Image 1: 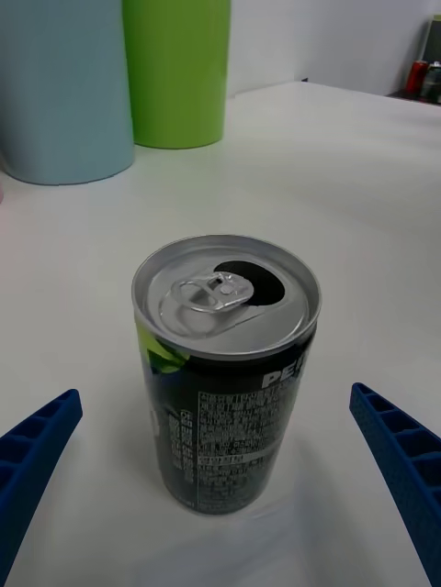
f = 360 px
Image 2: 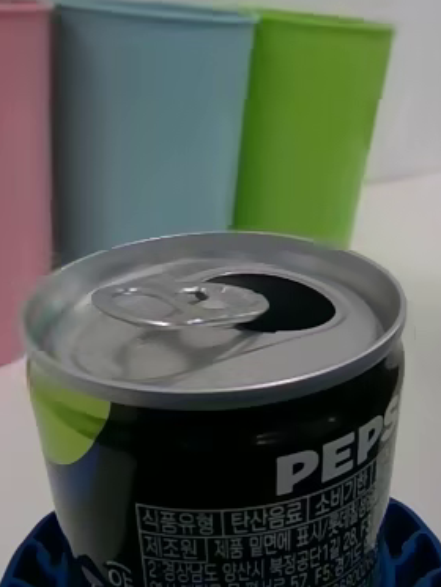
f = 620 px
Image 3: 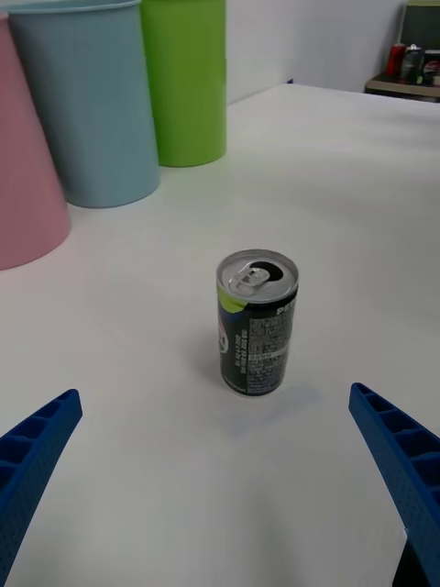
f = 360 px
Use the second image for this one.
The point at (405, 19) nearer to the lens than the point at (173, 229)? No.
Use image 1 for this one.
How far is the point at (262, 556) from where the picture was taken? 137 mm.
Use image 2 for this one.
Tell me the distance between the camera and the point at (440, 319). 530 mm.
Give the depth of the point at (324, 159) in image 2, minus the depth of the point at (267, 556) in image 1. 412 mm.
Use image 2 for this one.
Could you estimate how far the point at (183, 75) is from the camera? 421 mm.
